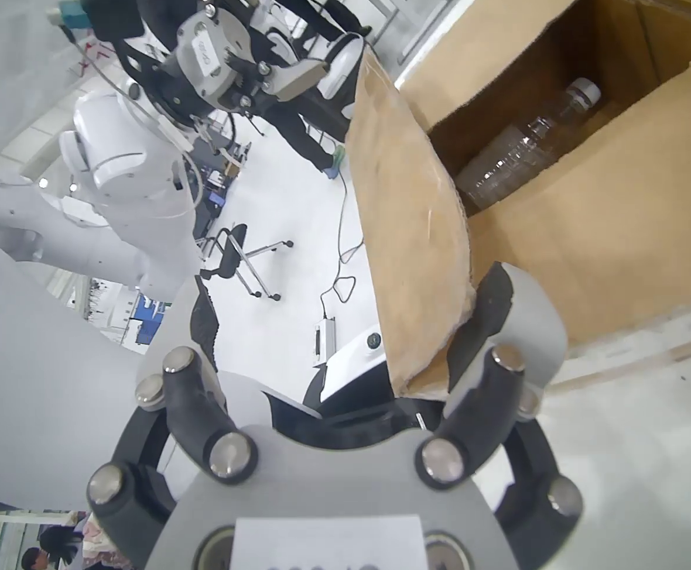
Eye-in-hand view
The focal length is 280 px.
Comparing point (644,332) and point (205,103), the more distant object is point (205,103).
Point (550,201) sits 15.4 cm from the camera.
The estimated depth of point (277,377) from the camera is 191.6 cm.
Point (235,41) has a depth from the camera of 21.9 cm.
